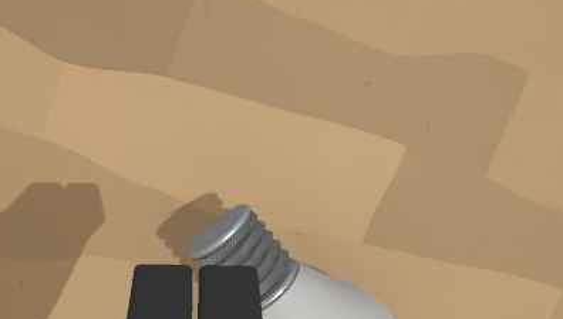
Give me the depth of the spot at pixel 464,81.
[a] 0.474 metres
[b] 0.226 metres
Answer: b
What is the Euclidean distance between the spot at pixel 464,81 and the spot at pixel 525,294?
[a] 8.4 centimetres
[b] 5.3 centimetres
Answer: a
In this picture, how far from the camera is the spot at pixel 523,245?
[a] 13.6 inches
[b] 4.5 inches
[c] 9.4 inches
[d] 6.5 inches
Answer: c
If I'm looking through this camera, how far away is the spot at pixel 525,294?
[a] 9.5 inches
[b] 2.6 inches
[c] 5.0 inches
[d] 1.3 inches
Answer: a
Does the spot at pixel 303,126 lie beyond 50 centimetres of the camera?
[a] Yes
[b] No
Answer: b
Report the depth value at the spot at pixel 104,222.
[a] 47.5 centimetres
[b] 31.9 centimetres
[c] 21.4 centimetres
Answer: c
